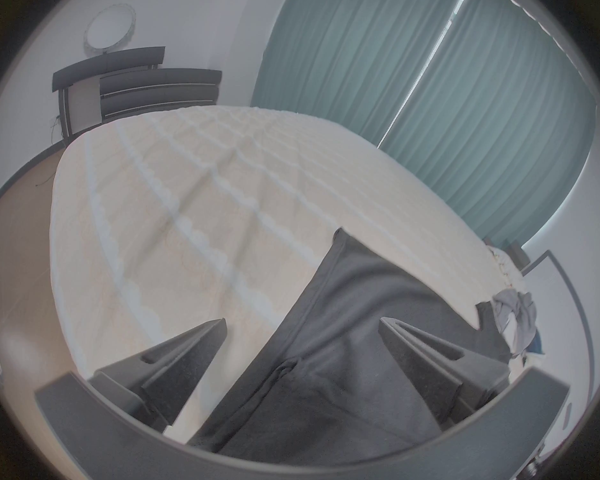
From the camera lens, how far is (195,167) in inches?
8.09

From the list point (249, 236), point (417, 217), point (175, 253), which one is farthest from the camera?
point (417, 217)

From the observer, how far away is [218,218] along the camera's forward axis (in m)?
0.169

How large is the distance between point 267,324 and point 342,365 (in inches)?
2.83

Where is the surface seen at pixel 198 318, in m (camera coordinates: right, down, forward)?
(-0.076, 0.059, 0.106)

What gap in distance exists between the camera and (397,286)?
19.3 cm

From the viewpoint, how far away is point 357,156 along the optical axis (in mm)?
543

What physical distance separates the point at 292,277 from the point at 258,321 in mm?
53

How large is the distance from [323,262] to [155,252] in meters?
0.167

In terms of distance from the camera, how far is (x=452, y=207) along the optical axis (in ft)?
3.716

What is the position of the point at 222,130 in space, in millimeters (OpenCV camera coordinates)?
(-176, -248, 315)

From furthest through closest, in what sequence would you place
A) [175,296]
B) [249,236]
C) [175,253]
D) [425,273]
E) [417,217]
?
[417,217], [425,273], [249,236], [175,253], [175,296]

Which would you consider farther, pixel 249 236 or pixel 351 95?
pixel 351 95

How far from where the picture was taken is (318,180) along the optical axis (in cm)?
30.2

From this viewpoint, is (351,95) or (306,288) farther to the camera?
(351,95)

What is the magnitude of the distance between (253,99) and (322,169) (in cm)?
231.4

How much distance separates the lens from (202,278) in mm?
126

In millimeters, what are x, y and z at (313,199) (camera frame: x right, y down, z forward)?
(20, -63, 253)

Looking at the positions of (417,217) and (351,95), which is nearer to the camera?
(417,217)

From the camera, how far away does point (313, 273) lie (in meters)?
0.171

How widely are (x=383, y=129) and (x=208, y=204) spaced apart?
1.599 meters

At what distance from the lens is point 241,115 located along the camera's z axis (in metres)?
0.422

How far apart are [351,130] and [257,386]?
1.756 meters
